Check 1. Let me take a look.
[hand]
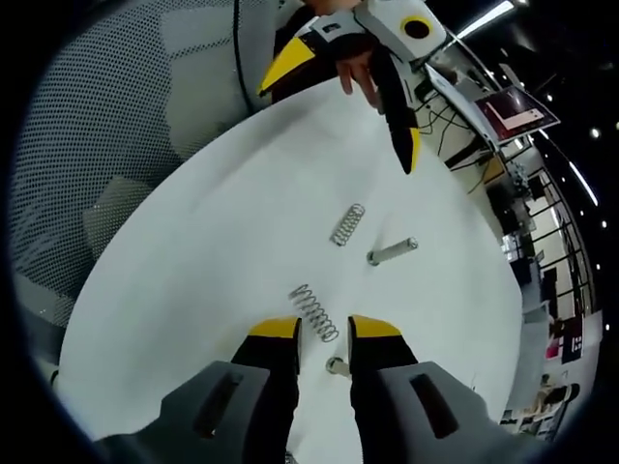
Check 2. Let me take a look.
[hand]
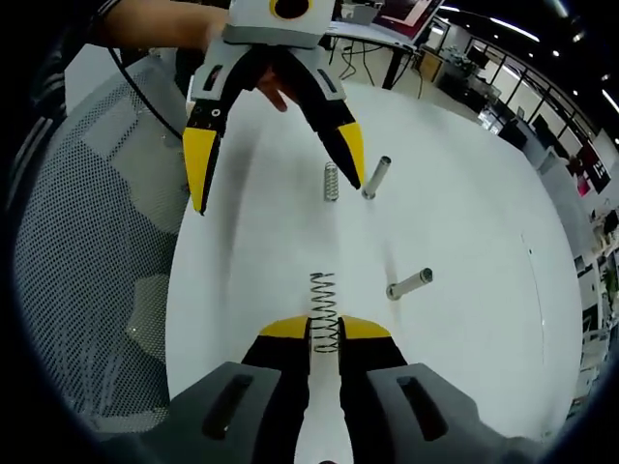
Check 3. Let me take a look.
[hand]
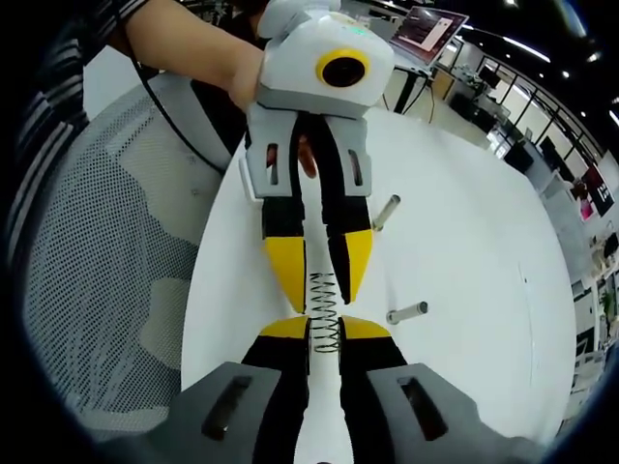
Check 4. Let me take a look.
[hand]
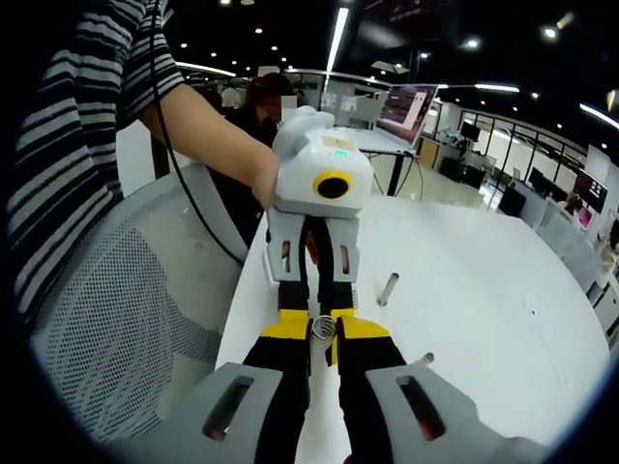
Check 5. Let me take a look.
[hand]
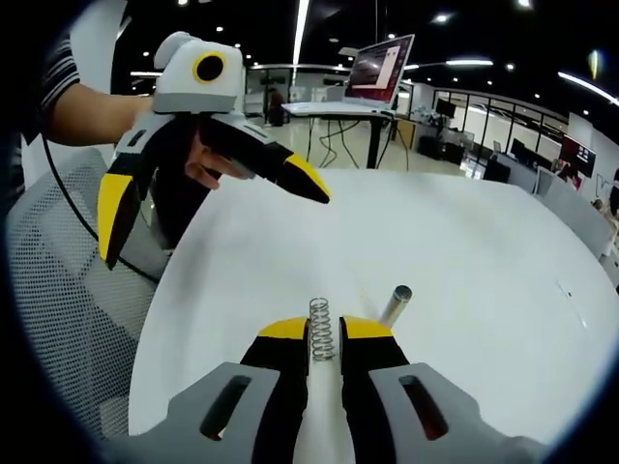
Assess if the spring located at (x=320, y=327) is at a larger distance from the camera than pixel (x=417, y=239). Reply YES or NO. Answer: NO.
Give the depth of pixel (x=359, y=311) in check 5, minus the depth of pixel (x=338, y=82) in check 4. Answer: -4305 mm.
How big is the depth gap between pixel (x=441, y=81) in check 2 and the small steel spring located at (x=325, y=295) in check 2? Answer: 2809 mm.
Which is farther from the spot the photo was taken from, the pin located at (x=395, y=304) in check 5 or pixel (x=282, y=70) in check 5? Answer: Pixel (x=282, y=70) in check 5.
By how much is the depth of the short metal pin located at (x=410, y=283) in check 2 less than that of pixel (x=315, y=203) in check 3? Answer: 113 mm.
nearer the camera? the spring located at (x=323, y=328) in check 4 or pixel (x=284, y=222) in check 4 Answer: The spring located at (x=323, y=328) in check 4.
